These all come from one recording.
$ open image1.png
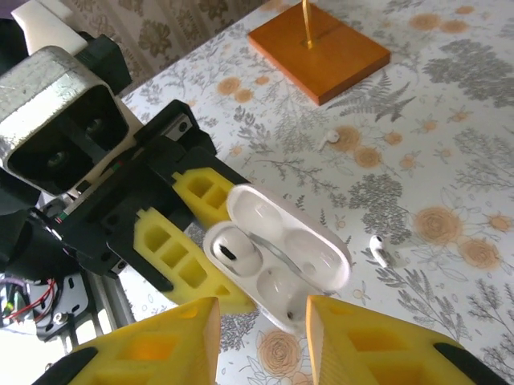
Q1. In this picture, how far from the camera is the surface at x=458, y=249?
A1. 29.1 centimeters, roughly.

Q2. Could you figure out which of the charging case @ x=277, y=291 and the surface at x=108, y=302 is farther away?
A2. The surface at x=108, y=302 is deeper.

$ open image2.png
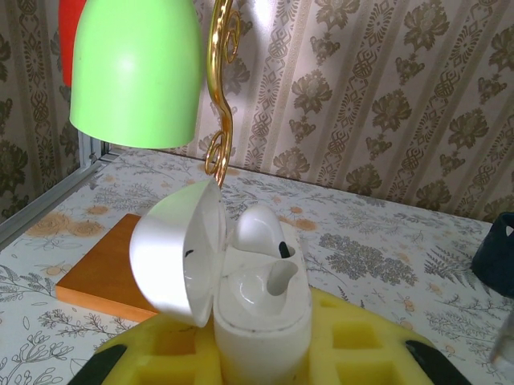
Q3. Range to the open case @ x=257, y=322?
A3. The depth is 5.7 centimeters.

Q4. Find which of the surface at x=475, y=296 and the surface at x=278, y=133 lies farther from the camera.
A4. Looks like the surface at x=278, y=133.

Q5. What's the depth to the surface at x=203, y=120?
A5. The depth is 56.2 centimeters.

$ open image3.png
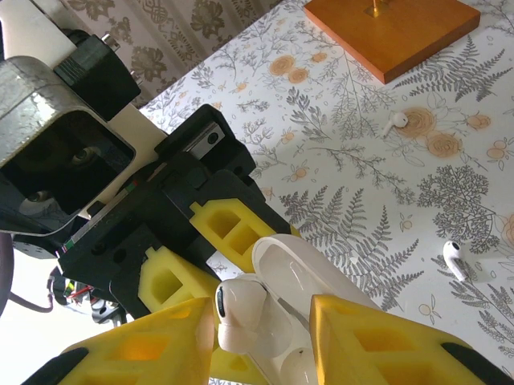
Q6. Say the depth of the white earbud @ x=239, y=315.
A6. Estimated at 9.8 centimeters.

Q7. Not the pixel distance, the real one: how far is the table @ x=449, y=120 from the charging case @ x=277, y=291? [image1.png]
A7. I get 34.2 centimeters.

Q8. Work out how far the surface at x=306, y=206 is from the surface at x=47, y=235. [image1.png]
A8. About 30.6 centimeters, straight-line.

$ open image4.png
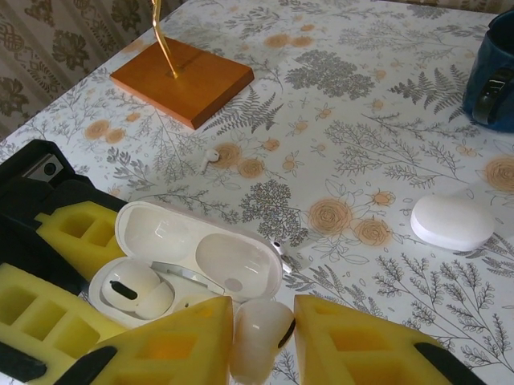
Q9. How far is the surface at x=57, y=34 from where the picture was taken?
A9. 56.2 centimeters.

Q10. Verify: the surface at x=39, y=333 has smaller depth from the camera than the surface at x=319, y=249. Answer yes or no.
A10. Yes.

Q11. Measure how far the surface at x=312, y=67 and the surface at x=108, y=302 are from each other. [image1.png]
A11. My estimate is 40.6 centimeters.

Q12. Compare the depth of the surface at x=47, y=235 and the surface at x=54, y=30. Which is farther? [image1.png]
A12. It would be the surface at x=47, y=235.

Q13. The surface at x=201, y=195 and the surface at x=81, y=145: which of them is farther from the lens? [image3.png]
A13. The surface at x=201, y=195 is farther.

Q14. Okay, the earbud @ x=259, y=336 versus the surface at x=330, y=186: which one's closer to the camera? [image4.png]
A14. It looks like the earbud @ x=259, y=336 is nearer.

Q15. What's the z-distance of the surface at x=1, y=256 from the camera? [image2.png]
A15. 29.4 centimeters.

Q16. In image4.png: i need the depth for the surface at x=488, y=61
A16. Somewhere near 28.0 centimeters.

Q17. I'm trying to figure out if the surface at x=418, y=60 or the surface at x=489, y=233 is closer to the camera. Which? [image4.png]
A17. The surface at x=489, y=233 is the nearer one.

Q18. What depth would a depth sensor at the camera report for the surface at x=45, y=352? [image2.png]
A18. That's 22.7 centimeters.

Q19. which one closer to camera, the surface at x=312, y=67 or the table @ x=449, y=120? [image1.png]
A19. The closer one is the table @ x=449, y=120.

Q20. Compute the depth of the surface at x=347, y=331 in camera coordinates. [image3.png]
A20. 6.9 centimeters, roughly.

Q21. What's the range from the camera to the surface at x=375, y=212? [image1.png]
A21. Estimated at 33.1 centimeters.

